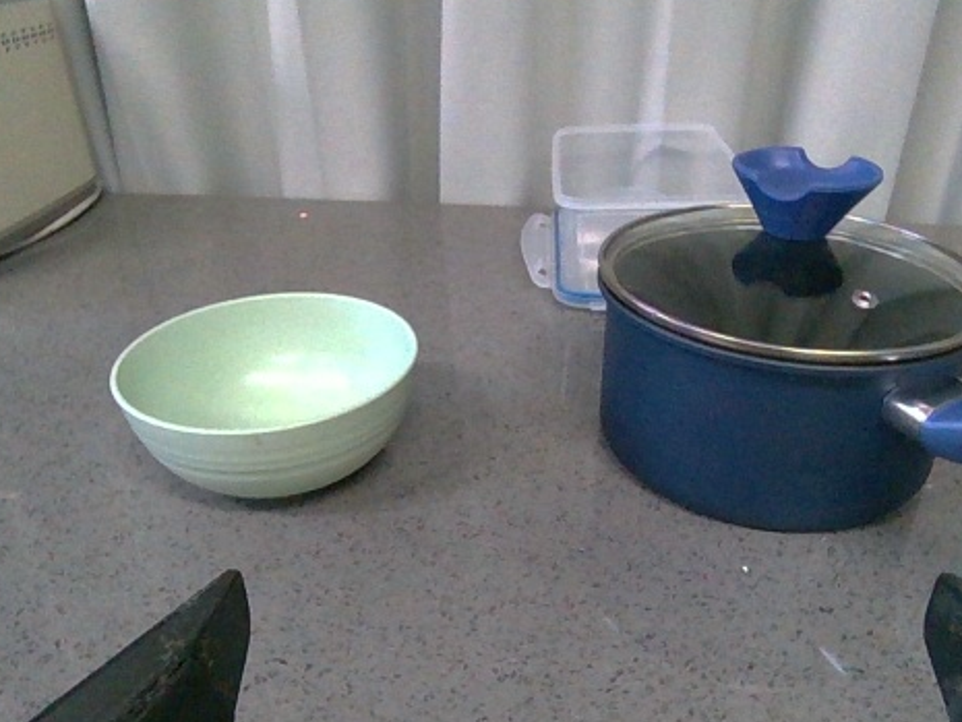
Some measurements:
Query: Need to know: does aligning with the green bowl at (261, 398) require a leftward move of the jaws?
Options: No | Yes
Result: Yes
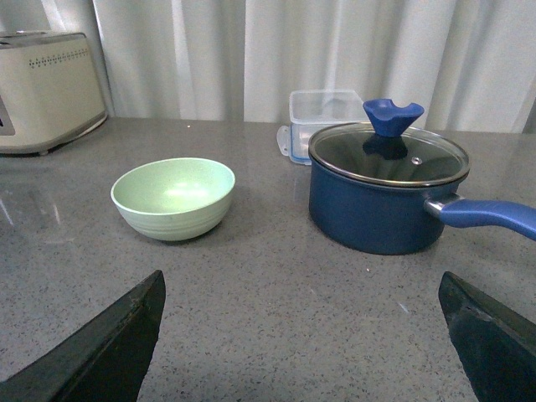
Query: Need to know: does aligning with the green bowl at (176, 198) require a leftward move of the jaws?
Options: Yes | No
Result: Yes
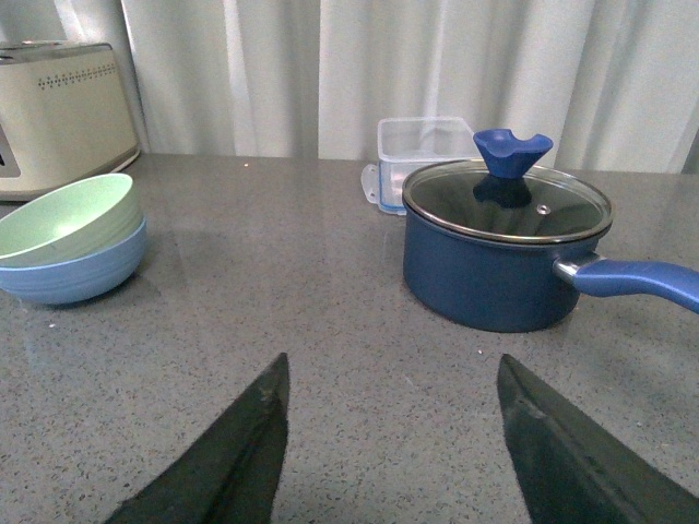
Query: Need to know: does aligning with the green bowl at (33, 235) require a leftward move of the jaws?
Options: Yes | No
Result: Yes
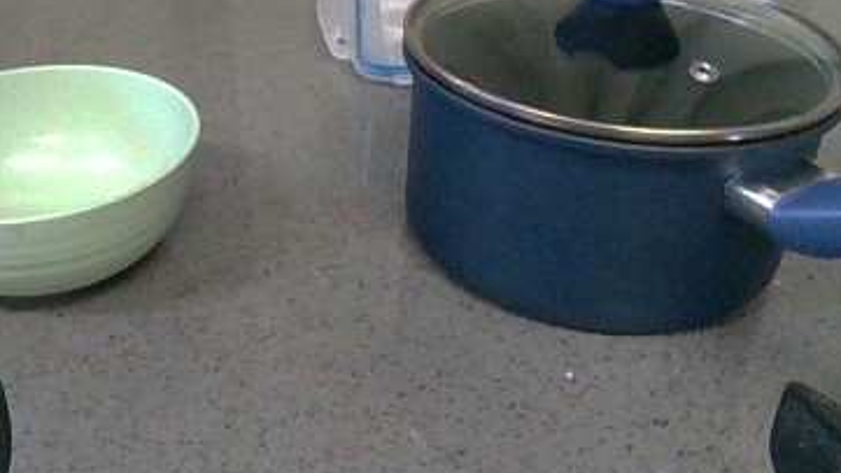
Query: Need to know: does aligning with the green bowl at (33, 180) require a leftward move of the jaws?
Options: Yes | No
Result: Yes
